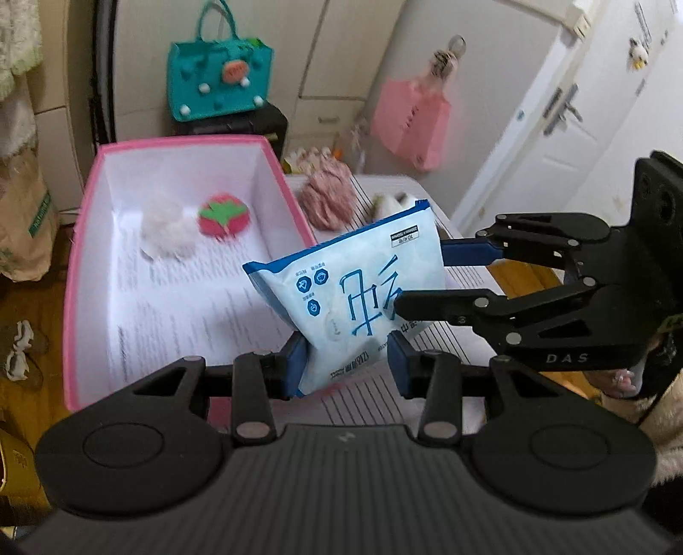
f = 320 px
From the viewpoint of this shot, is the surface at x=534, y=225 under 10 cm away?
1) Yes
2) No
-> 2
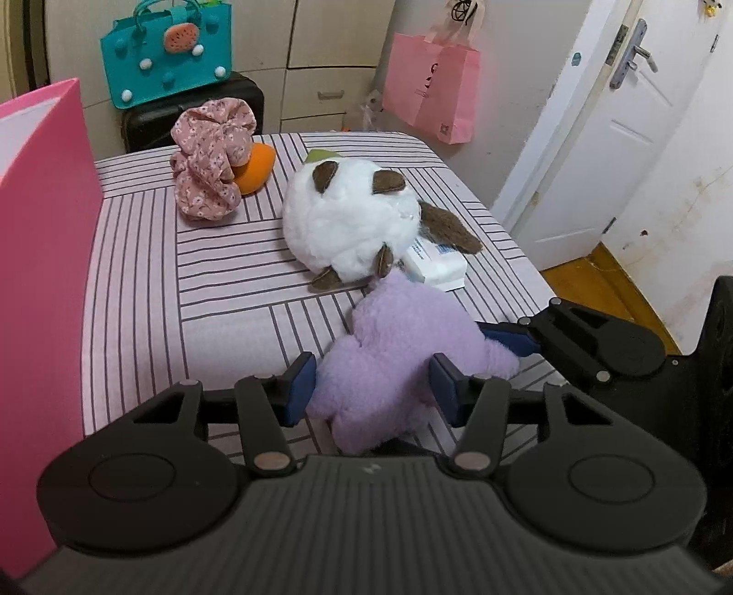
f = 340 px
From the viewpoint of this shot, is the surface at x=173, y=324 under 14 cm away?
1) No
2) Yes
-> 1
